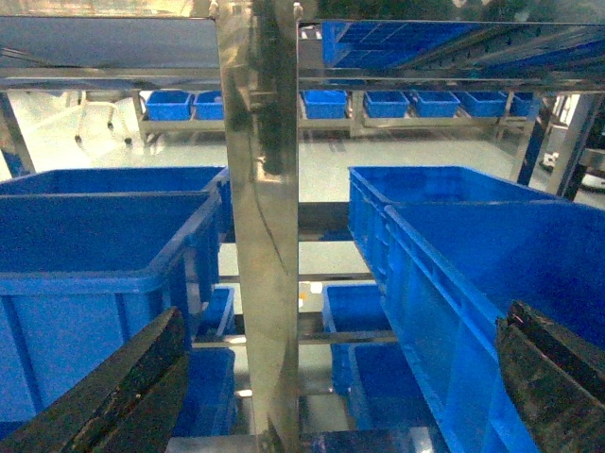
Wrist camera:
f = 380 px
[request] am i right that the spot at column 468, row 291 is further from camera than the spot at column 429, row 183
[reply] No.
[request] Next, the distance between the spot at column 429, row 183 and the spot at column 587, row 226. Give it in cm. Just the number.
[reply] 48.8
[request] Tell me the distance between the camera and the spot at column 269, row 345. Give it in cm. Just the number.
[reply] 26.9
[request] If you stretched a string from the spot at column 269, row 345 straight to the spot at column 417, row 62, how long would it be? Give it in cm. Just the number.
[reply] 47.9
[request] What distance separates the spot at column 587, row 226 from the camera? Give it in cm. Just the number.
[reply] 60.4
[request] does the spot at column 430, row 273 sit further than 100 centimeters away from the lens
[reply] No.
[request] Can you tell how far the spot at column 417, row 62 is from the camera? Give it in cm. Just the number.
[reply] 56.0
